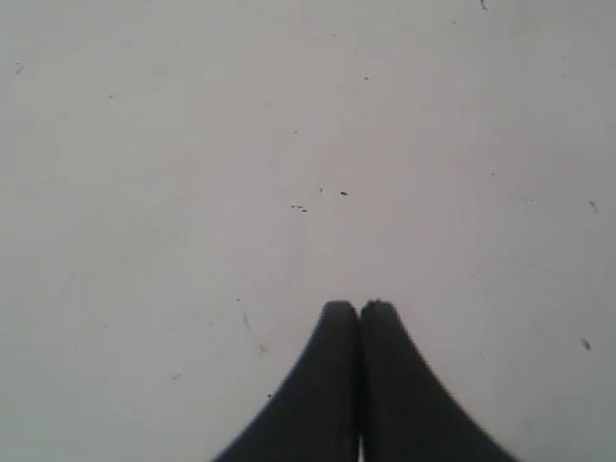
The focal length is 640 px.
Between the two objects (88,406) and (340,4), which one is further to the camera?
(340,4)

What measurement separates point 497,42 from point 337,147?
0.425 feet

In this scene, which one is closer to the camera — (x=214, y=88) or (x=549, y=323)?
(x=549, y=323)

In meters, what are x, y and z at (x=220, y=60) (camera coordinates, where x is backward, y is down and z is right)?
(-0.399, -0.106, -0.054)

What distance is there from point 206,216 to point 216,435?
0.362 ft

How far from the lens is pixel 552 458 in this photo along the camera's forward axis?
0.216m

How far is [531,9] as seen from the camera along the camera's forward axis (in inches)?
15.64

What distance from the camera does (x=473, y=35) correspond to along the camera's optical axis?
386 mm

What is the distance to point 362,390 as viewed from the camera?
92mm

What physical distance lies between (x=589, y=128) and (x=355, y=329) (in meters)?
0.265

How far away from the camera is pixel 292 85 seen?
0.375 metres

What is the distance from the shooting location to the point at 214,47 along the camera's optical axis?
409 millimetres

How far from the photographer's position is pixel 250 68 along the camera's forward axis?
39.0 cm

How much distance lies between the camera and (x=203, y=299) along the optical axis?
0.280 m

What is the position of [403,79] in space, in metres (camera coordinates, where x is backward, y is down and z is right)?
(-0.366, -0.088, 0.055)

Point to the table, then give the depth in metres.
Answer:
(169, 89), 0.386 metres

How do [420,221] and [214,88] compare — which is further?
[214,88]

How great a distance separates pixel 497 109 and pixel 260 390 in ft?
0.644
